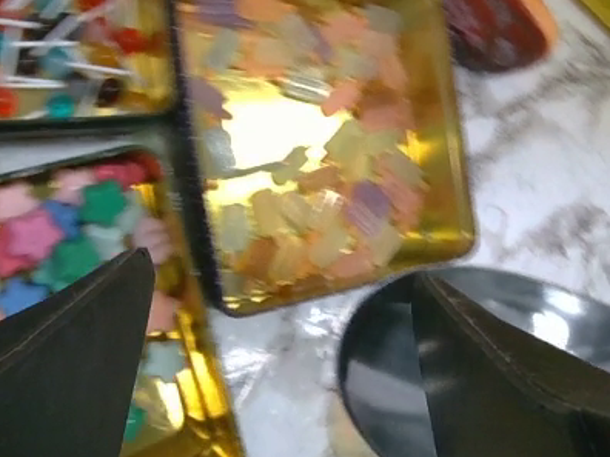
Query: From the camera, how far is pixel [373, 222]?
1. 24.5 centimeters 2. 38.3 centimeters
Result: 2. 38.3 centimeters
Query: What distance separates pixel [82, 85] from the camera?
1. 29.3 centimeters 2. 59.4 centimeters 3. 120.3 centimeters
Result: 1. 29.3 centimeters
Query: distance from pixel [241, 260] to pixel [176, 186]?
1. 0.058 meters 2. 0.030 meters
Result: 1. 0.058 meters
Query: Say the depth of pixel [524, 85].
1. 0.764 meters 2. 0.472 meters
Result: 2. 0.472 meters
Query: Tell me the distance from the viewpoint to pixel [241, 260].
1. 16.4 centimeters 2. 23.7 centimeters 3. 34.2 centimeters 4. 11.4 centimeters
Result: 3. 34.2 centimeters
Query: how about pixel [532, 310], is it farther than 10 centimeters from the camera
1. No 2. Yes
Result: 2. Yes
